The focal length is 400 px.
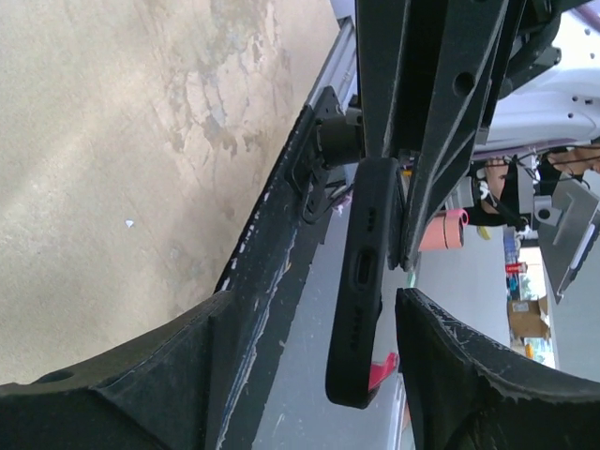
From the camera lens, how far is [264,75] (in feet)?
1.475

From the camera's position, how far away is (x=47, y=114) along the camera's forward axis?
24.2cm

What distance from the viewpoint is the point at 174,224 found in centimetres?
31.9

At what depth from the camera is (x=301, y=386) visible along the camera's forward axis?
44.7 cm

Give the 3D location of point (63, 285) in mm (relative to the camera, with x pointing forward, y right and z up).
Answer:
(242, -134, -34)

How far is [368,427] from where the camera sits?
624 mm

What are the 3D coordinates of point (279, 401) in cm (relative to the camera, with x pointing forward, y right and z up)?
(40.9, -2.0, -17.9)

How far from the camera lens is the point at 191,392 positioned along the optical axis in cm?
9.9

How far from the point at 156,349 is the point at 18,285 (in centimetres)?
17.4

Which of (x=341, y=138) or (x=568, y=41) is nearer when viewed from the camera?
(x=568, y=41)

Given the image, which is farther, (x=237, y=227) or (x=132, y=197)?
(x=237, y=227)

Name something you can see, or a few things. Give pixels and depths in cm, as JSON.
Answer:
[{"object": "case", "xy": [361, 281], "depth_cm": 11.6}]

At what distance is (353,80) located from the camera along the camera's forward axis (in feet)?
2.271

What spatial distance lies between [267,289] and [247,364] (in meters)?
0.075

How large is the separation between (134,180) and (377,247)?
0.224 meters

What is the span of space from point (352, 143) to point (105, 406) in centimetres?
45.8

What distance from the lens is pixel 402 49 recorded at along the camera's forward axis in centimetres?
15.8

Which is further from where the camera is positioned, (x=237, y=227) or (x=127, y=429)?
(x=237, y=227)
